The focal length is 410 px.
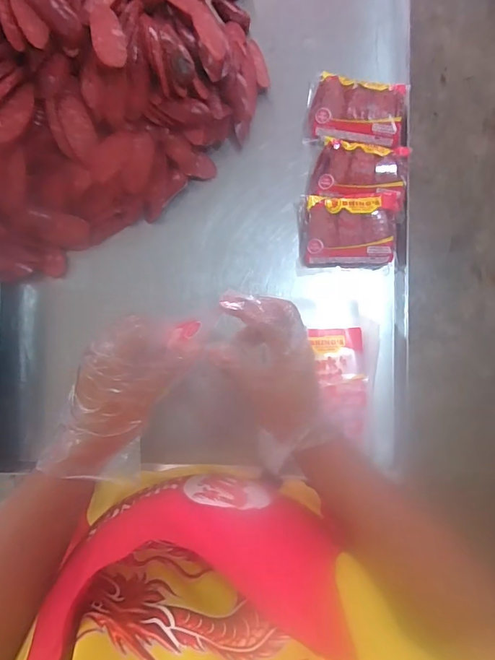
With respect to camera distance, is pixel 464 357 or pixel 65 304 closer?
pixel 65 304

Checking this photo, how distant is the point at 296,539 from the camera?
0.360 m

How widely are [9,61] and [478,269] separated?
56.11 inches

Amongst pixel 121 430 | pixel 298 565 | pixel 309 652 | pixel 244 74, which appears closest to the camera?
pixel 309 652

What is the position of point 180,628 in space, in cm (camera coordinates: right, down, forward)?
(-4.3, 19.3, 26.6)

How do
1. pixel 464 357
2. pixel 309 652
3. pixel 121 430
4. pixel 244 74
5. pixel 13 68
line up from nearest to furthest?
pixel 309 652, pixel 121 430, pixel 13 68, pixel 244 74, pixel 464 357

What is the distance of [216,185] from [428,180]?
1121mm

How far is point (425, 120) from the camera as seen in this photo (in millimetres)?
1465

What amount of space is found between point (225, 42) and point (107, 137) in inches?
8.28

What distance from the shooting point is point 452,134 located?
1420 mm

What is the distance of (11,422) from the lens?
2.011ft

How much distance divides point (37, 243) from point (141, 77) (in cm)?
25.8

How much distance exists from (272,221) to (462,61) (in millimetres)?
1465

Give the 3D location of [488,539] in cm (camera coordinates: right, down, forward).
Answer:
(83.4, 72.4, 142.5)

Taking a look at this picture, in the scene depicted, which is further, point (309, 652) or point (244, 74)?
point (244, 74)

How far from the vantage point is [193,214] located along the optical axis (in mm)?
612

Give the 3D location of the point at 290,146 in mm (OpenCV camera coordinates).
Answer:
(66, -280, 629)

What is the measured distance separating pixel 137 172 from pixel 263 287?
23.3 cm

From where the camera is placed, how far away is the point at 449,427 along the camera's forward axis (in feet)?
4.734

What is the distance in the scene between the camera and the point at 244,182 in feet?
2.052

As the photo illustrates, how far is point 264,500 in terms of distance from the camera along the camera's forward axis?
0.410 meters

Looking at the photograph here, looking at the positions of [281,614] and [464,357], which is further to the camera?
[464,357]

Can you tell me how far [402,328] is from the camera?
61.5cm
